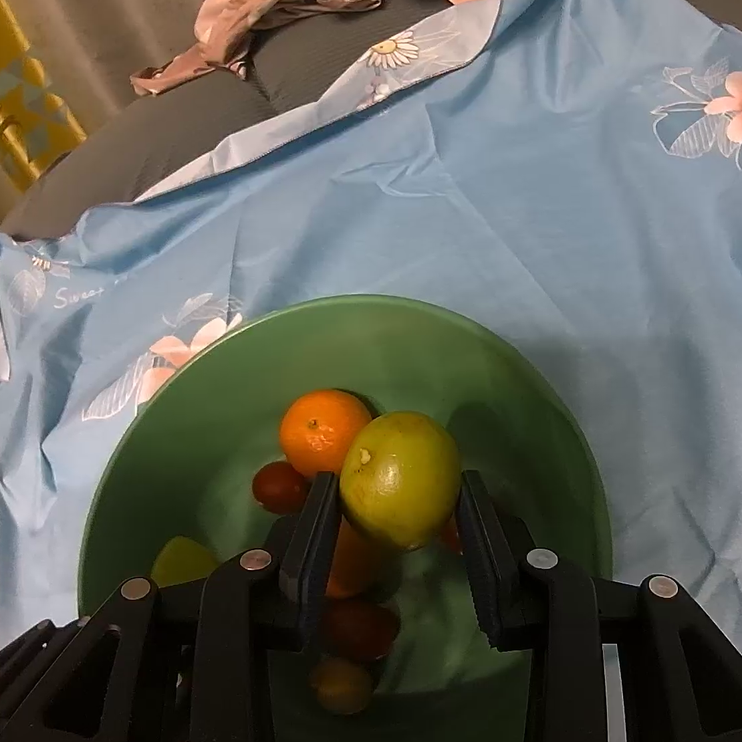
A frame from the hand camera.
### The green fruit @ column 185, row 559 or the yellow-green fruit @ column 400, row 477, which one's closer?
yellow-green fruit

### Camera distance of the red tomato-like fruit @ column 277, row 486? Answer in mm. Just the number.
193

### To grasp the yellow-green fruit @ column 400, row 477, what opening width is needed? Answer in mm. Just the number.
31

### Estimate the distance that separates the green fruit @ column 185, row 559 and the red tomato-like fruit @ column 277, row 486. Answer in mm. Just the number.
71

